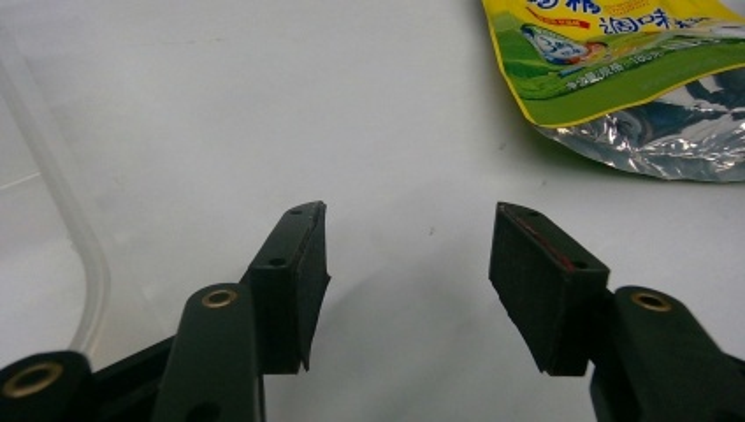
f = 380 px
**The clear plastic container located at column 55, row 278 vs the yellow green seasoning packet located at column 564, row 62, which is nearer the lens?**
the clear plastic container

